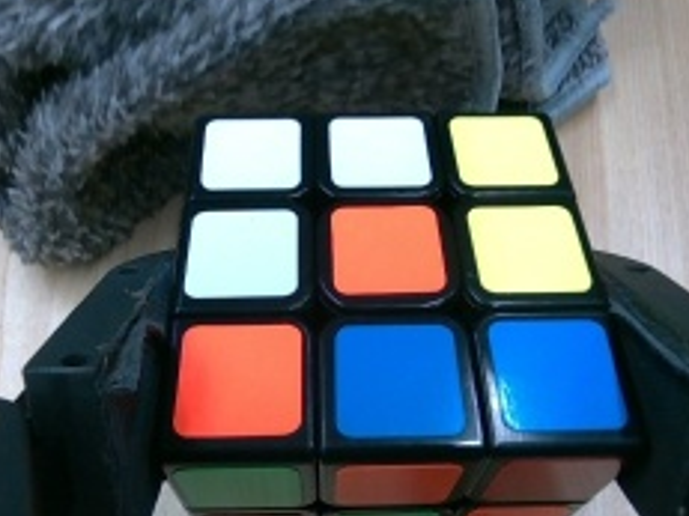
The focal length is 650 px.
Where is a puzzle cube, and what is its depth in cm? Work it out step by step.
Location: (389, 332)
Endpoints: (175, 342), (614, 335)
Size in pixels = sqrt((614 - 175)^2 + (342 - 335)^2) = 439 px
True size: about 5.5 cm
Depth = focal length * true size / size in pixels = 650 * 5.5 / 439 = 8.1 cm
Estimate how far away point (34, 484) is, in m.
0.062
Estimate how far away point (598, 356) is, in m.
0.080
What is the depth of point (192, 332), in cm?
8.2
